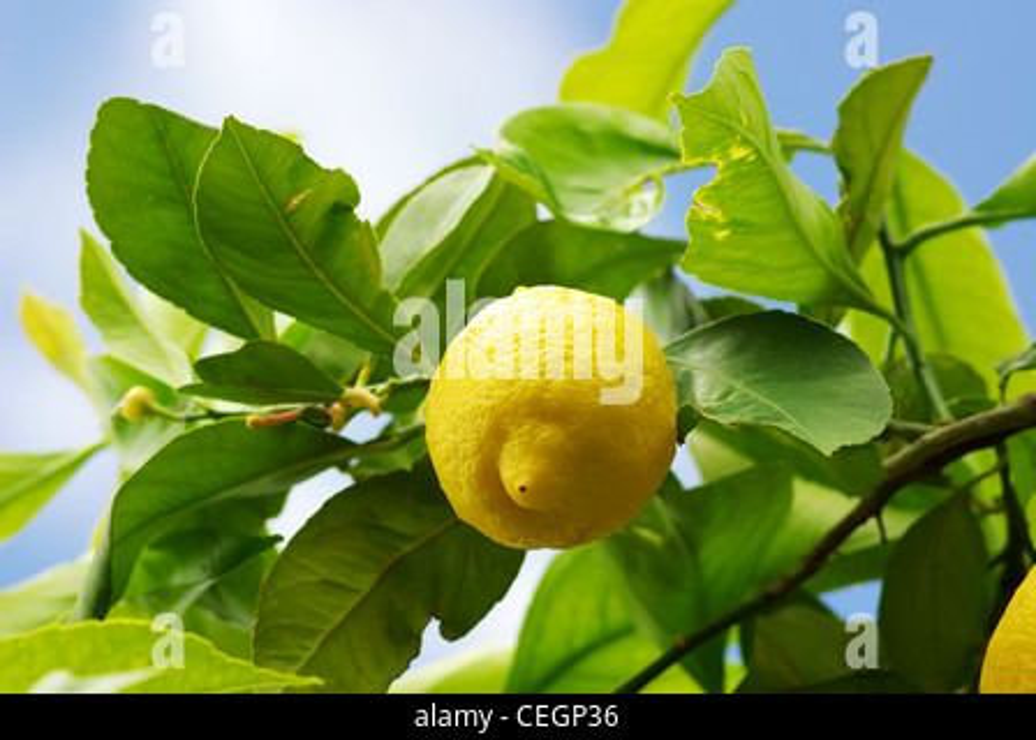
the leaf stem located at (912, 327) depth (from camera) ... 567 mm.
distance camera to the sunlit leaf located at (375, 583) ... 504 mm.
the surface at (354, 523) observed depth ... 504 mm.
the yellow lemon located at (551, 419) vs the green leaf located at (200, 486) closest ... The yellow lemon.
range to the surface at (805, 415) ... 442 mm.
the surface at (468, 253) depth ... 541 mm.
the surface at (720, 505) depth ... 607 mm.
